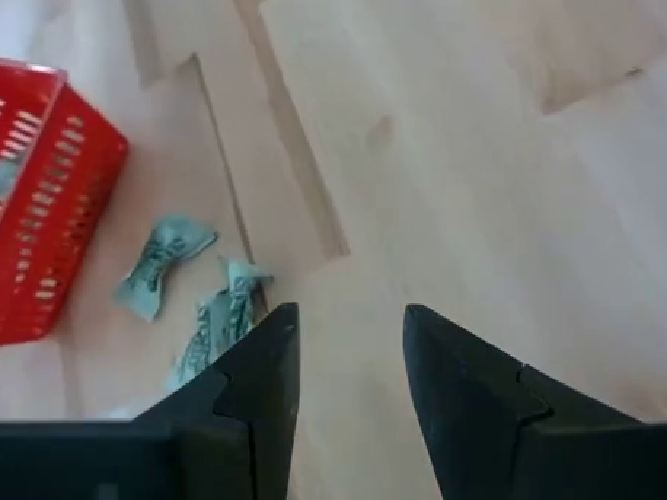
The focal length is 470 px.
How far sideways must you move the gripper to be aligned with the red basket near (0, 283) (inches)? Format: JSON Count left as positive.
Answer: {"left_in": 6.3}
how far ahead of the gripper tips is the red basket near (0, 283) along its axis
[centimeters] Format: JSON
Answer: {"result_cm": 11.0}
